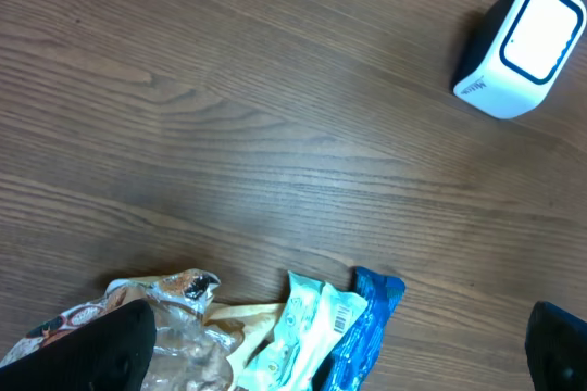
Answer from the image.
the small white barcode scanner at pixel (x=524, y=38) from gripper fingertips: 39 cm
fingertips → the pale green packet at pixel (x=324, y=310): 24 cm
